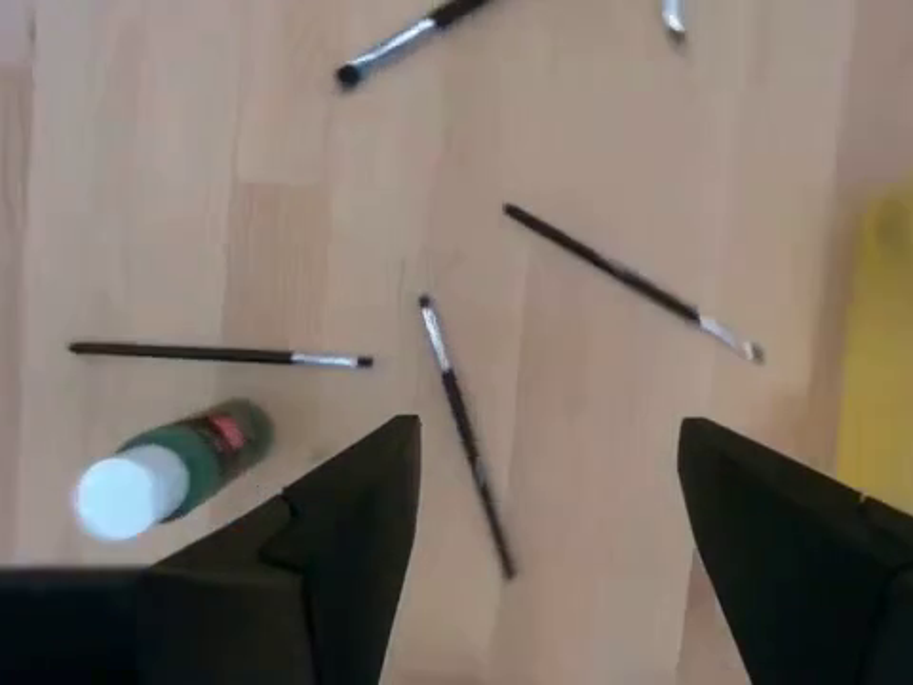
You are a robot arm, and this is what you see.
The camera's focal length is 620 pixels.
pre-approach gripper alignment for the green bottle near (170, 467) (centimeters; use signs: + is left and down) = 12.3, 5.9
